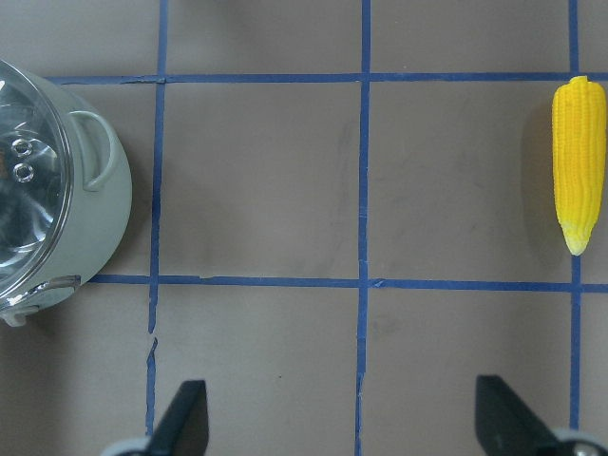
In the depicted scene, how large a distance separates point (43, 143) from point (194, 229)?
176 millimetres

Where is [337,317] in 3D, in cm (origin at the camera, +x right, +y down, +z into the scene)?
(3.7, 10.1, 50.5)

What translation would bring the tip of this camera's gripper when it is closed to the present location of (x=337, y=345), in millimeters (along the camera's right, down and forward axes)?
(25, 75, 344)

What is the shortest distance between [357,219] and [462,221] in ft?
0.386

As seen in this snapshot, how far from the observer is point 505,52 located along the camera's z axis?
0.500 meters

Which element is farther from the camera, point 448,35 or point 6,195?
point 448,35

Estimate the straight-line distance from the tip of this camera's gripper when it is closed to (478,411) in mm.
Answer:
47

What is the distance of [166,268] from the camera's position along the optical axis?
1.695 ft

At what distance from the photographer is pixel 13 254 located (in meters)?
0.449

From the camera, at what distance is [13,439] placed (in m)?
0.523

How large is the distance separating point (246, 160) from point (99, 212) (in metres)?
0.170

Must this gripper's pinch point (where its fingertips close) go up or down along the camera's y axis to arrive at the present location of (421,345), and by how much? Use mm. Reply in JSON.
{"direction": "down", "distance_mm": 73}

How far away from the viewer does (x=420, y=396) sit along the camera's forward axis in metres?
0.498

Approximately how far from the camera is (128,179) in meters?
0.479

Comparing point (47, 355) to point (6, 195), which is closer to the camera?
point (6, 195)

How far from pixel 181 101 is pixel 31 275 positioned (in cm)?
25.1

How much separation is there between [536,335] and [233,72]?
458 mm

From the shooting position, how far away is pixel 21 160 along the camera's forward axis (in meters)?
0.441

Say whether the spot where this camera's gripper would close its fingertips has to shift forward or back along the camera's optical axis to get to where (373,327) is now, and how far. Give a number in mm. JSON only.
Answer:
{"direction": "forward", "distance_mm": 342}

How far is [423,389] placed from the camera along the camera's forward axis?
1.633ft

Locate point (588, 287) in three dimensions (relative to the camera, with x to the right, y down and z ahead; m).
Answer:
(0.316, 0.064, 0.490)

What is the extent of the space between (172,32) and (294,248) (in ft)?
0.964

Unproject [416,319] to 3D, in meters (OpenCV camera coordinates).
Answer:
(0.126, 0.102, 0.500)

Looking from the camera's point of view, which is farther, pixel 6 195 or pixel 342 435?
pixel 342 435

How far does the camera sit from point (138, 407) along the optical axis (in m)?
0.515
